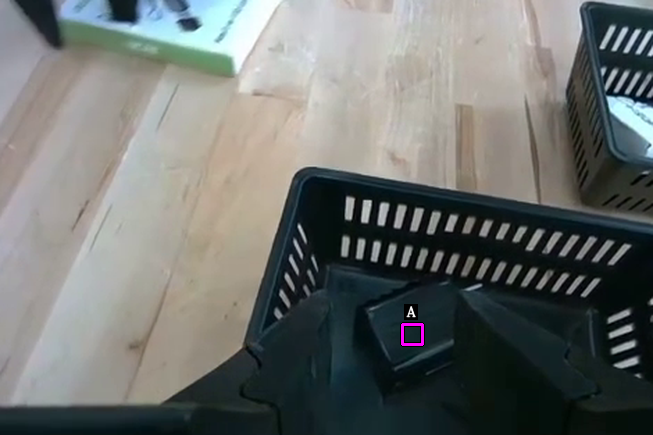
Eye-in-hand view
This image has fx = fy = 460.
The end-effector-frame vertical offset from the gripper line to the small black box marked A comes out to 38 millimetres down.
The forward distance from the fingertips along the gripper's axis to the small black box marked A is 51 millimetres.
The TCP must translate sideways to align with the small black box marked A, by 9 millimetres right.
